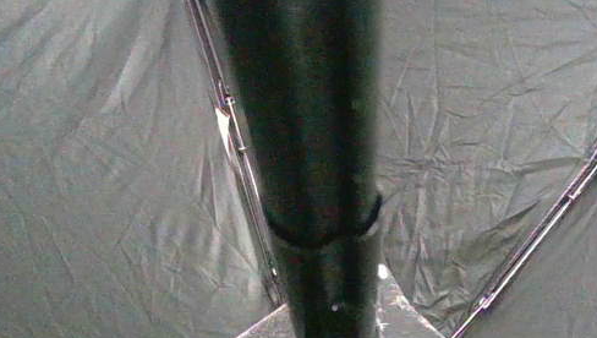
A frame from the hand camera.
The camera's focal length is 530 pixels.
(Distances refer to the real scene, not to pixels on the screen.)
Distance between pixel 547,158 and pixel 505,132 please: 3.1 cm
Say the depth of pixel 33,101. 36.2 cm
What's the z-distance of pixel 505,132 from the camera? 33.1 cm
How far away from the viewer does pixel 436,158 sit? 32.9 cm
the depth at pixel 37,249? 32.2 cm
